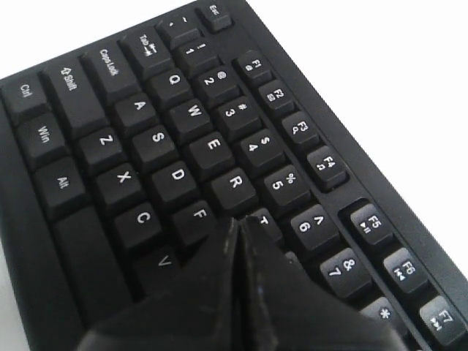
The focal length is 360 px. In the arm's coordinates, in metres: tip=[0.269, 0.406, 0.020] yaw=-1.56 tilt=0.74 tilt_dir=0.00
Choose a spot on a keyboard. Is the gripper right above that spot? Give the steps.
Keyboard: at (127, 142)
Going straight down, the gripper lands at: (237, 265)
Error right in the picture ≈ -0.045 m
Error up in the picture ≈ 0.049 m
Picture right, in the arm's axes = (cos(yaw), sin(yaw)) = (cos(-1.56), sin(-1.56)) = (0.011, -1.000)
Picture up, in the arm's axes = (-sin(yaw), cos(yaw)) = (1.000, 0.011)
Move = error right × picture right + error up × picture up = -0.045 × (0.011, -1.000) + 0.049 × (1.000, 0.011) = (0.049, 0.046) m
New position = tip + move = (0.269, 0.406) + (0.049, 0.046) = (0.318, 0.452) m
Distance to move = √(0.049² + 0.046²) = 0.067 m
Lined up (within 0.02 m)? 0.067 ≥ 0.02, so no
